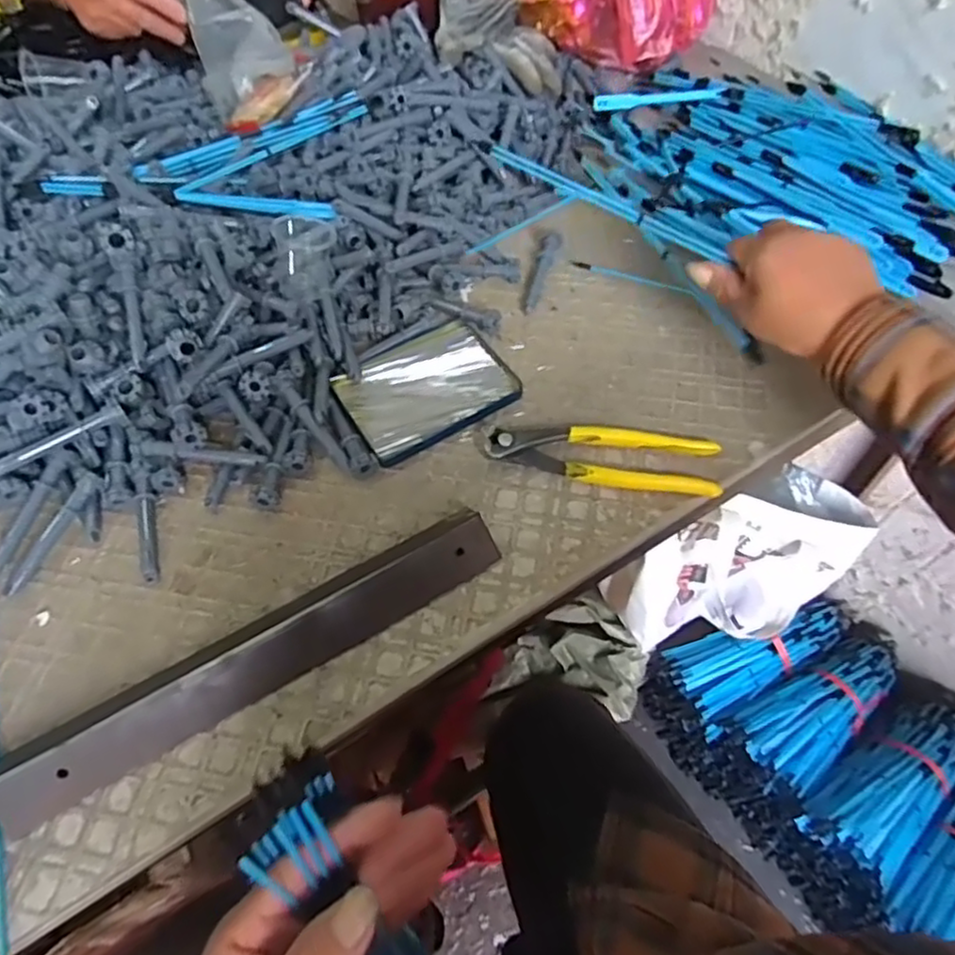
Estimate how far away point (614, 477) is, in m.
0.483
